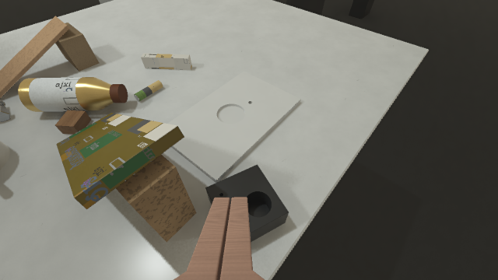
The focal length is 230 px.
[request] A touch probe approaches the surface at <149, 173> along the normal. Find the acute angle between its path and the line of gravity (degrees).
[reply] 0
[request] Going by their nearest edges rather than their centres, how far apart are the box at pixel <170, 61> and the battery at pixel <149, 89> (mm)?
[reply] 51
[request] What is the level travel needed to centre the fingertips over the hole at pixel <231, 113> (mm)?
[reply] 213
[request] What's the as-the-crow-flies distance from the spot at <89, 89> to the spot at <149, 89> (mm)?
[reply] 86
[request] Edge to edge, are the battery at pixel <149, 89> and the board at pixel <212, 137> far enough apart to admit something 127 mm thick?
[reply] Nope
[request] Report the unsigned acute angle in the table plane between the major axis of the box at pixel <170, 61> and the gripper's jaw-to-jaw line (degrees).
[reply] 4
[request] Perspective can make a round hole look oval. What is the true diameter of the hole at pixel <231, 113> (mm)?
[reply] 45
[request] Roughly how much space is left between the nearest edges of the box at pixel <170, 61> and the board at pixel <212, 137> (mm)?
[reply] 89
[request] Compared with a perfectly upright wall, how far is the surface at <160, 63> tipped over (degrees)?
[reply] 0
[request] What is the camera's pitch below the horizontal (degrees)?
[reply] 51
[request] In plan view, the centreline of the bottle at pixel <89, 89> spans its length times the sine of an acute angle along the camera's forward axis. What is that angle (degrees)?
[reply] 2
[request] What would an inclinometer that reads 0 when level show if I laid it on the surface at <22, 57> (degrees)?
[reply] 24
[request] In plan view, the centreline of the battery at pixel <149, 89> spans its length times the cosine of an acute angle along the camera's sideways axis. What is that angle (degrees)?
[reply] 52
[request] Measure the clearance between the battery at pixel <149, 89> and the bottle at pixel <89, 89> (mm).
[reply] 9
